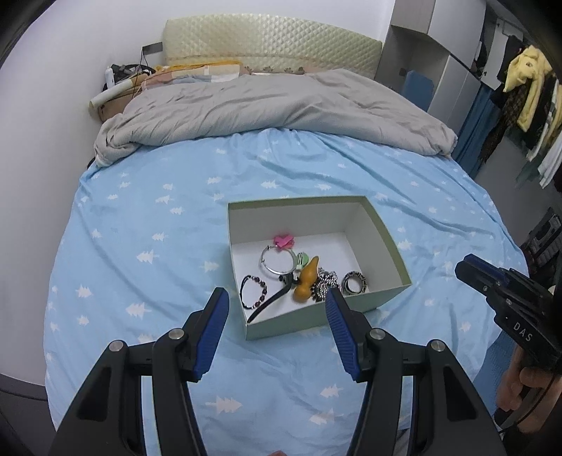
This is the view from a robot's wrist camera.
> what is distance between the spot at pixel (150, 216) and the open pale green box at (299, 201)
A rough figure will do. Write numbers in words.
Thirty-two centimetres.
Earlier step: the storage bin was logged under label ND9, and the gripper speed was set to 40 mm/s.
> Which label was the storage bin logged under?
The storage bin was logged under label ND9.
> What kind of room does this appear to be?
It appears to be a bedroom.
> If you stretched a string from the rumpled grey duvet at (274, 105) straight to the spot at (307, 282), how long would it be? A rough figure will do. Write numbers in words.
Fifty-nine centimetres.
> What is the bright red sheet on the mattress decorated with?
The sheet is light blue, with white stars.
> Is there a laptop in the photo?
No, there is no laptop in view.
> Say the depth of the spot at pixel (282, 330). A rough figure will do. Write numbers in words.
Twenty-eight centimetres.
